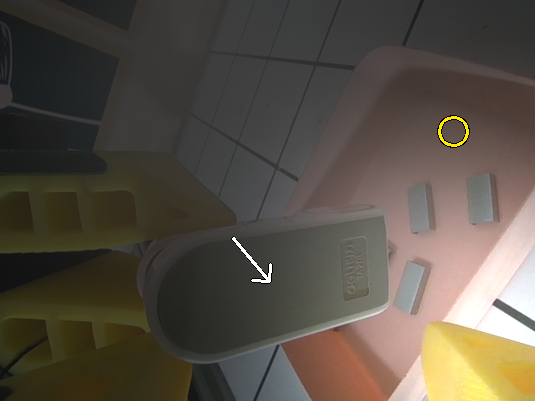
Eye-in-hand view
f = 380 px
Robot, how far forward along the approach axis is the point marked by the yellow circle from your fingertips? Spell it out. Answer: fourteen centimetres
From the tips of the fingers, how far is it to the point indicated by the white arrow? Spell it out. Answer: two centimetres
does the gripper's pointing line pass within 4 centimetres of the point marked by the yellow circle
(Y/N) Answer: N
